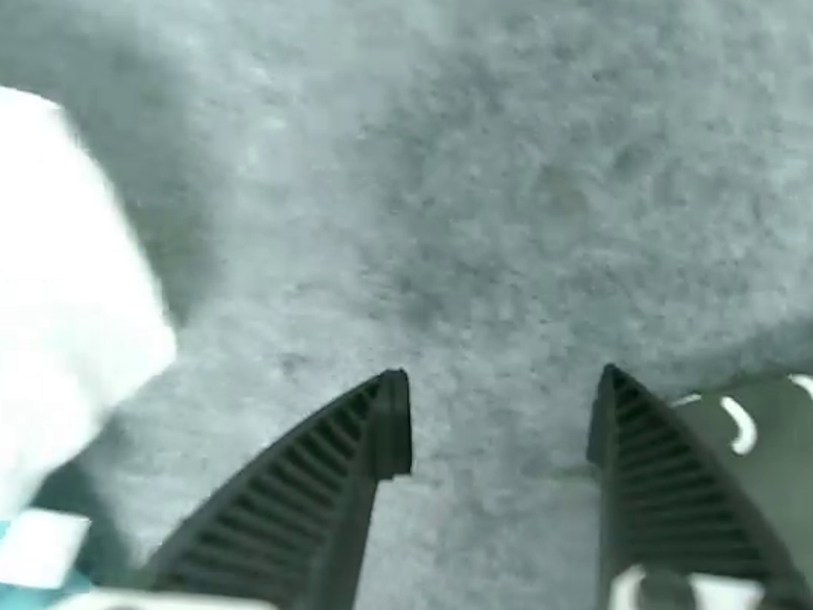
Query: Does the small white tag @ [37, 551] fit in 3 cm of space side to side?
Result: yep
Query: Guess how far the small white tag @ [37, 551] is from the lens.
Result: 12.4 cm
